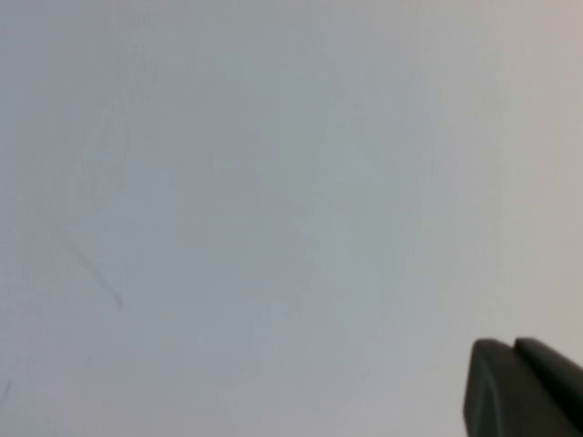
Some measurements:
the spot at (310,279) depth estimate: 23.0 inches
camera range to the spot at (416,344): 23.4 inches
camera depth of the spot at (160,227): 22.6 inches
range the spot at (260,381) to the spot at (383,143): 11.3 inches
